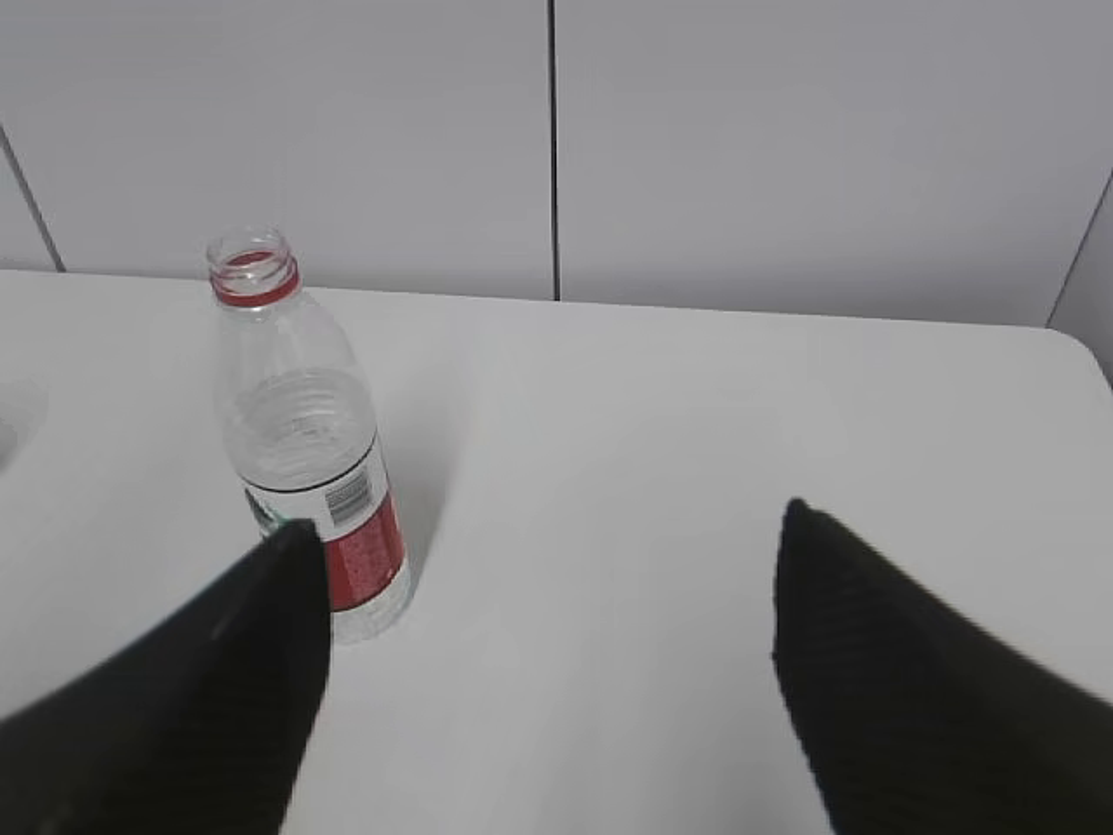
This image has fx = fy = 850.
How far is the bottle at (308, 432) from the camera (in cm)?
34.1
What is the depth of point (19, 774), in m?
0.065
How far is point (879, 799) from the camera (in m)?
0.090
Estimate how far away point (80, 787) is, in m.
0.064
